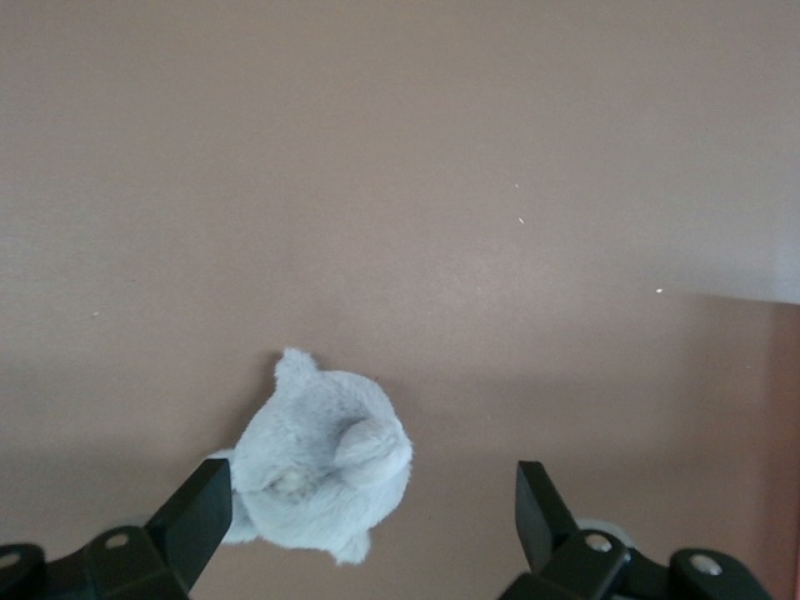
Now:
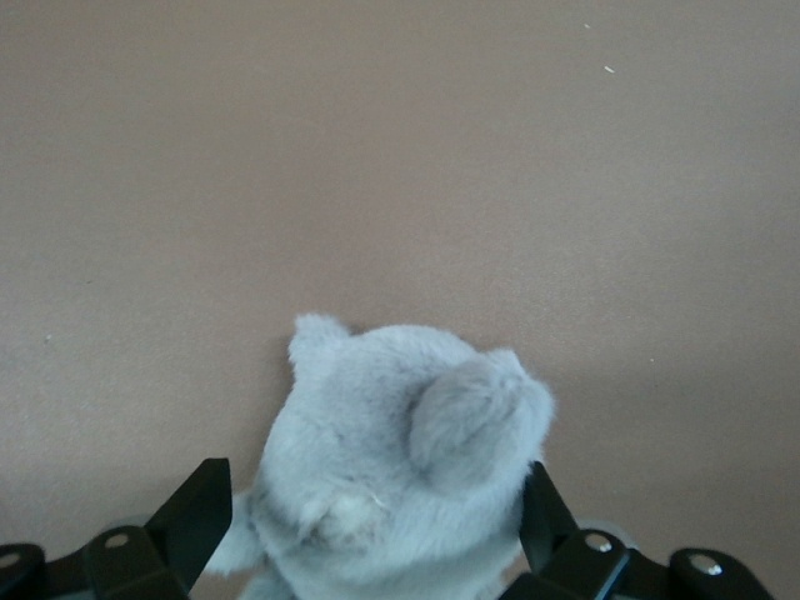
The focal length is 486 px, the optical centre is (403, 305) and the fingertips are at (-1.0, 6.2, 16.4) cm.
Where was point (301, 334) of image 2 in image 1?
[286, 362]
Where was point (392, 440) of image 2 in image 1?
[326, 449]
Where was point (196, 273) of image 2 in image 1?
[211, 287]
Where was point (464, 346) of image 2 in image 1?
[382, 398]
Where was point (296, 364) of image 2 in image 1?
[278, 380]
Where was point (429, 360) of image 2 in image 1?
[359, 405]
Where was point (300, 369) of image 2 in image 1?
[281, 385]
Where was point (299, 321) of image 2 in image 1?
[286, 352]
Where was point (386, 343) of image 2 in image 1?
[337, 386]
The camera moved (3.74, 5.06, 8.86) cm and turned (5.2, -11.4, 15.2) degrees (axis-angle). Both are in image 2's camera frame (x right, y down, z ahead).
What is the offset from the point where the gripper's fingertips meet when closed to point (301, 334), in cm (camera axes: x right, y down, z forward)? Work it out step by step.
Same point in image 1: (286, 362)
Lens distortion: small
With the camera's turn undone = (286, 362) rotated by (-5.2, 11.4, -15.2) degrees = (407, 421)
Disparity in x = 407 - 301 = 106 px
Pixels from centre = 407 - 403 = 4 px
Depth = (focal length * move right - pixels from centre * move ahead) / disparity = (486 * 3.74 - 4 * 8.86) / 106 = (1817.64 - 35.44) / 106 = 1782.2 / 106 = 16.8 cm
Right of the camera = (x - centre x) * depth / focal length = (301 - 403) * 16.8 / 486 = -3.5 cm
Down from the camera = (y - centre y) * depth / focal length = (334 - 305) * 16.8 / 486 = 1.0 cm
Offset = (right, down, depth) - fingertips = (-3.5, 1.0, 16.8) - (-1.0, 6.2, 16.4) = (-2.5, -5.2, 0.4) cm
Between the fingers? no
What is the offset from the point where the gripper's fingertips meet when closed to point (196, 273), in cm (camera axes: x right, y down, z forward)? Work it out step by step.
Same point in image 1: (211, 287)
Lens distortion: small
With the camera's turn undone = (211, 287) rotated by (-5.2, 11.4, -15.2) degrees = (322, 367)
Disparity in x = 322 - 196 = 126 px
Pixels from centre = 322 - 403 = -81 px
Depth = (focal length * move right - pixels from centre * move ahead) / disparity = (486 * 3.74 - (-81) * 8.86) / 126 = (1817.64 - (-717.66)) / 126 = 2535.3 / 126 = 20.1 cm
Right of the camera = (x - centre x) * depth / focal length = (196 - 403) * 20.1 / 486 = -8.6 cm
Down from the camera = (y - centre y) * depth / focal length = (273 - 305) * 20.1 / 486 = -1.3 cm
Offset = (right, down, depth) - fingertips = (-8.6, -1.3, 20.1) - (-1.0, 6.2, 16.4) = (-7.6, -7.5, 3.7) cm
Between the fingers? no
